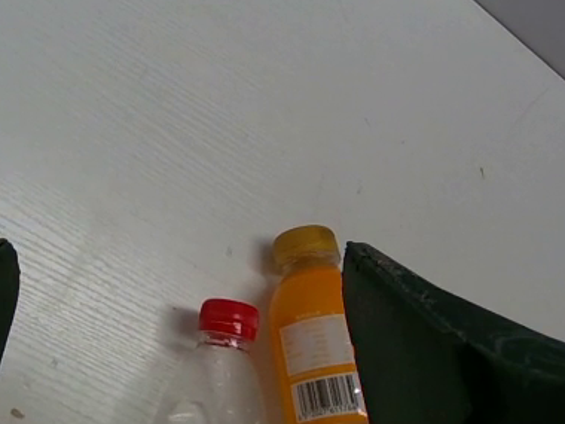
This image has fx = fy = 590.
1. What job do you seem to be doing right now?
I seem to be reaching toward bottles on a pale surface, perhaps to pick one up.
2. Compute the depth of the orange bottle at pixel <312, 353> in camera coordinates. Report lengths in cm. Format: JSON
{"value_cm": 32.4}
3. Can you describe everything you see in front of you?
I see two bottles lying on a pale, slightly marked surface near the bottom of the view. One is orange with a label and barcode, and the other is clear with a red cap. Dark gripper fingers show at the left and right edges.
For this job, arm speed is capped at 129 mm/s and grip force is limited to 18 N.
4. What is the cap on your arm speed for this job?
129 mm/s
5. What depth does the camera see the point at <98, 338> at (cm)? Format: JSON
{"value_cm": 30.8}
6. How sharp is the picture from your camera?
Slightly soft and grainy
